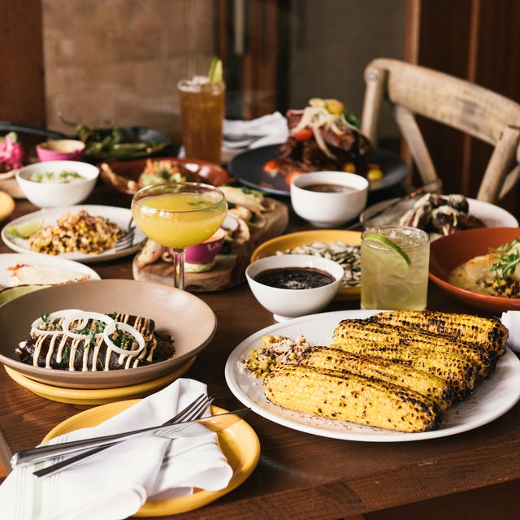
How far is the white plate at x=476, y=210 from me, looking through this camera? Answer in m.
About 1.660 m

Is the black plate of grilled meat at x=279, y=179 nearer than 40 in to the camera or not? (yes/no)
No

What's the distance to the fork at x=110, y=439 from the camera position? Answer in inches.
About 40.3 in

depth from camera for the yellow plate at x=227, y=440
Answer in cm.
About 106.4 cm

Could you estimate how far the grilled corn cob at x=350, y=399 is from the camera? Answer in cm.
About 108.1 cm

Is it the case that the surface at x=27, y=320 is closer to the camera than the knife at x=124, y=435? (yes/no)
No

